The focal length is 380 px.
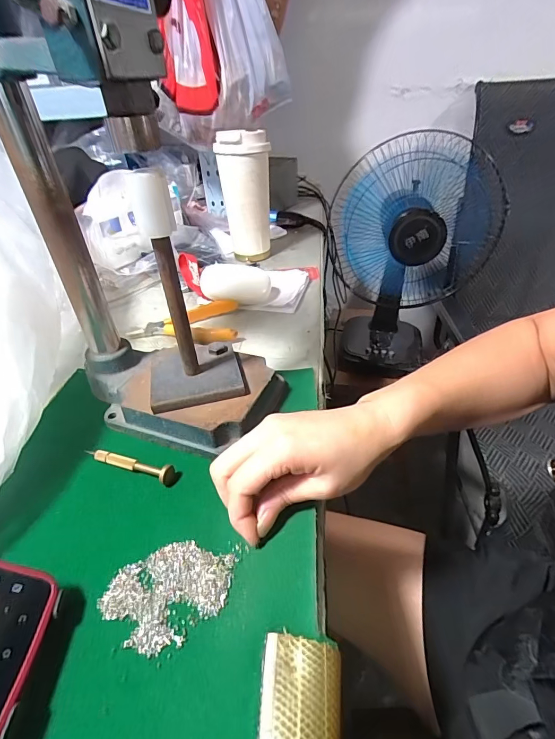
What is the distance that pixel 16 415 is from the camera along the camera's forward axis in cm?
28.3

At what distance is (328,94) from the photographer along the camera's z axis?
912mm

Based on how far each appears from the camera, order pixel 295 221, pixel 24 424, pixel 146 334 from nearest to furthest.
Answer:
pixel 24 424 → pixel 146 334 → pixel 295 221

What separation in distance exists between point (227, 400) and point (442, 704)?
13.32 inches

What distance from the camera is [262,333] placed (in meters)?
0.479

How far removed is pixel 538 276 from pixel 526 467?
59.4cm

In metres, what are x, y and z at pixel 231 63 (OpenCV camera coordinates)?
(-0.072, -0.482, 0.596)

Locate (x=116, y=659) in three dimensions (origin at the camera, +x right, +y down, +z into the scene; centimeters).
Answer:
(-8.8, 16.0, 20.8)

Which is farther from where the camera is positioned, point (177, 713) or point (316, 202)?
point (316, 202)

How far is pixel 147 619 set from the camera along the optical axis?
0.733 ft

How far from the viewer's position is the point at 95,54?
0.644 ft

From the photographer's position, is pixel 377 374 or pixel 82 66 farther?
pixel 377 374

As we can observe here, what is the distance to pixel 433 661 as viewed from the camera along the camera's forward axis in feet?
1.188

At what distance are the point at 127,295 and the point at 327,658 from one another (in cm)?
54.3

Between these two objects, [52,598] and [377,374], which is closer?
[52,598]

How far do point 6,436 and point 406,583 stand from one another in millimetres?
392

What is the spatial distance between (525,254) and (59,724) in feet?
4.094

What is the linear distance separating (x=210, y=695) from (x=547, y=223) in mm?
1219

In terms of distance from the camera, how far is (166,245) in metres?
0.272

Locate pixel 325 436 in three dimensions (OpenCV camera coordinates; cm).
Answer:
(3.2, 4.4, 24.9)

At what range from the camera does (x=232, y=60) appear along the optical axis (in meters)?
0.595

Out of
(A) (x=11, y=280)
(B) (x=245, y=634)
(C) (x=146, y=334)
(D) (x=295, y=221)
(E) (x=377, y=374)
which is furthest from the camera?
(E) (x=377, y=374)

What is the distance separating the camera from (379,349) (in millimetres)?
910
